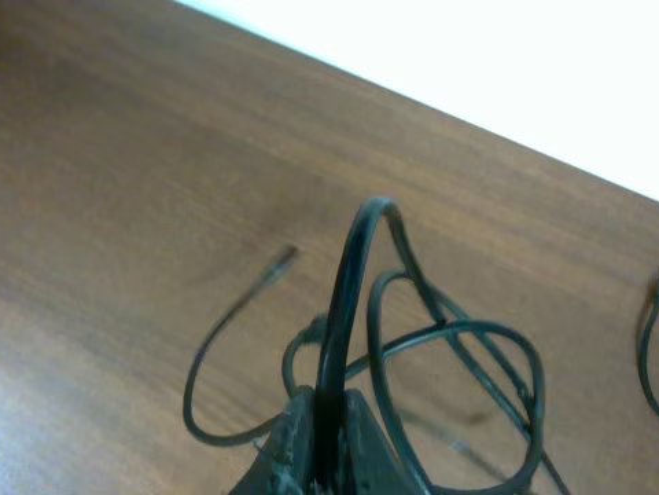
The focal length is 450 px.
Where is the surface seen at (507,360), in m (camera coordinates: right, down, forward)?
(0.170, 0.108, 0.424)

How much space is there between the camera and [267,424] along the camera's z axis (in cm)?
40.4

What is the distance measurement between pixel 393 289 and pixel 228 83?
1.082 feet

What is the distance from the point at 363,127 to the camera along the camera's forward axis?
52.8cm

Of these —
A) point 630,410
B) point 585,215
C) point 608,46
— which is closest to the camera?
point 608,46

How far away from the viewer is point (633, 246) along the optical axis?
0.466 m

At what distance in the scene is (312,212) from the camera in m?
0.487

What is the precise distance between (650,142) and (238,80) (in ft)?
1.511

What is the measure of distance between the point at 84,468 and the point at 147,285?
0.172 metres

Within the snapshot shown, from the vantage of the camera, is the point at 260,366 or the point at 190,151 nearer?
the point at 260,366

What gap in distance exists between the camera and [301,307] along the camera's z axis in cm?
44.7

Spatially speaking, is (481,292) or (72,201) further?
(72,201)

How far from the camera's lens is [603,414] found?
1.324ft

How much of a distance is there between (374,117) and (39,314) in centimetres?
41.9

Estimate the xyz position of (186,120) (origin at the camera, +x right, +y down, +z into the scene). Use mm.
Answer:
(-173, -153, 536)

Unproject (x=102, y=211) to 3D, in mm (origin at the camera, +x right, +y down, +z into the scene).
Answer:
(-250, -40, 490)

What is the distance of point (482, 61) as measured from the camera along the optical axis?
1.480ft

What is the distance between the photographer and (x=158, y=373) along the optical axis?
423 mm

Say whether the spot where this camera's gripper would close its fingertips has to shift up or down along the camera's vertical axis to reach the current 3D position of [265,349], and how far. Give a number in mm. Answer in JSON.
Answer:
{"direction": "down", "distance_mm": 64}

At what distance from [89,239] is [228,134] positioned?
19.3 centimetres

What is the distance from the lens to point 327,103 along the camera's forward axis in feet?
1.780

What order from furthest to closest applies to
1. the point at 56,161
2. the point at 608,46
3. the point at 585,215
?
the point at 56,161
the point at 585,215
the point at 608,46

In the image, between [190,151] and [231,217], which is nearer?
[231,217]

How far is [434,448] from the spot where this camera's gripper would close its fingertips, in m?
0.346

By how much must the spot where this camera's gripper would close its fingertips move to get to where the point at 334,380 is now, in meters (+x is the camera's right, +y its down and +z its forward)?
(0.000, -0.009, -0.010)

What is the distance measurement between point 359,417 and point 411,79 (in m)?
0.505

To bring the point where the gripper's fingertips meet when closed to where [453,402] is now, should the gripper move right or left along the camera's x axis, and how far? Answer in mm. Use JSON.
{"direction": "right", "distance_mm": 114}
